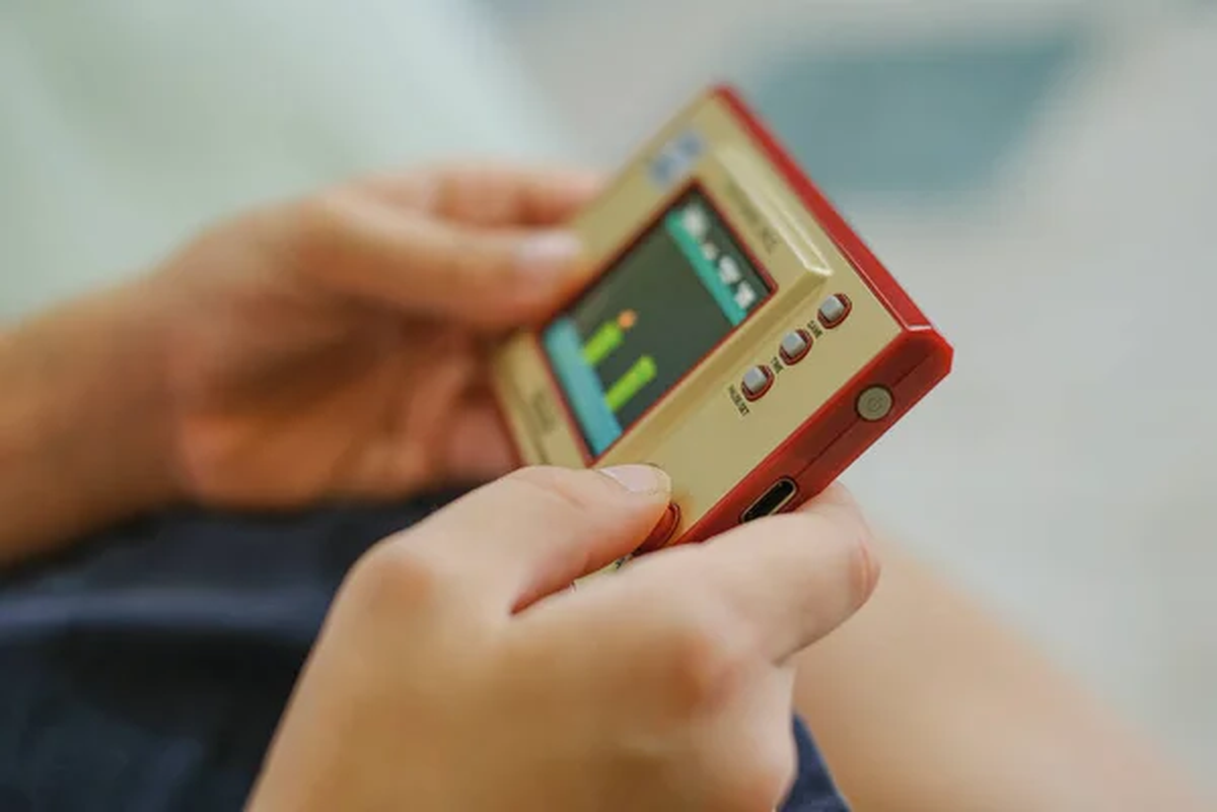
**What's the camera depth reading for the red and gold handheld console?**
30.2 cm

